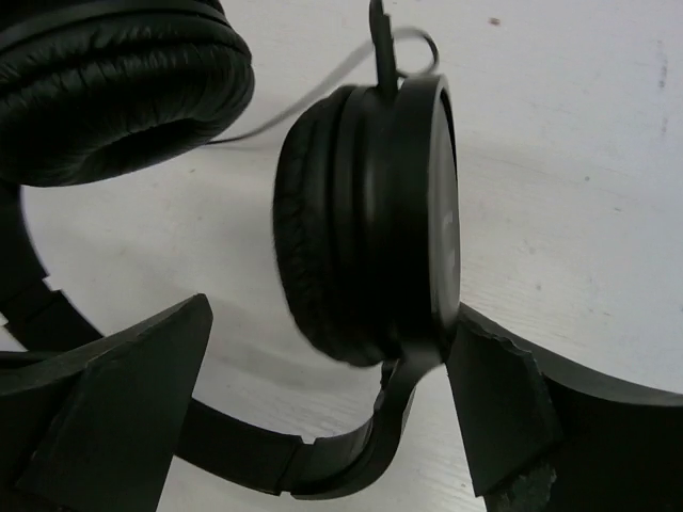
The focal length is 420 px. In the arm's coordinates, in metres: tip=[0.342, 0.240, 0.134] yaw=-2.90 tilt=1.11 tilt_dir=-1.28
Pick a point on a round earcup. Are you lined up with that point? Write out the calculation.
Round earcup: pixel (326, 317)
Where the gripper would land if lowered straight down: (324, 308)
Offset right in the picture ≈ 0.007 m
Offset up in the picture ≈ -0.007 m
Picture right, in the arm's axes = (cos(yaw), sin(yaw)) = (cos(-2.90), sin(-2.90)) = (-0.971, -0.239)
Picture up, in the arm's axes = (-sin(yaw), cos(yaw)) = (0.239, -0.971)
Move = offset right × picture right + offset up × picture up = 0.007 × (-0.971, -0.239) + (-0.007) × (0.239, -0.971) = (-0.008, 0.005) m
Target = tip + move = (0.342, 0.240) + (-0.008, 0.005) = (0.334, 0.245) m
Length of the move = √((-0.008)² + 0.005²) = 0.009 m
Lined up (within 0.02 m)? 0.009 < 0.02, so yes
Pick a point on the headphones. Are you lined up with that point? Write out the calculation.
Headphones: pixel (141, 80)
Where the gripper would land if lowered straight down: (324, 308)
Offset right in the picture ≈ -0.031 m
Offset up in the picture ≈ 0.042 m
Picture right, in the arm's axes = (cos(yaw), sin(yaw)) = (cos(-2.90), sin(-2.90)) = (-0.971, -0.239)
Picture up, in the arm's axes = (-sin(yaw), cos(yaw)) = (0.239, -0.971)
Move = offset right × picture right + offset up × picture up = -0.031 × (-0.971, -0.239) + 0.042 × (0.239, -0.971) = (0.040, -0.033) m
Target = tip + move = (0.342, 0.240) + (0.040, -0.033) = (0.382, 0.207) m
Length of the move = √(0.040² + (-0.033)²) = 0.052 m
Lined up (within 0.02 m)? 0.052 ≥ 0.02, so no
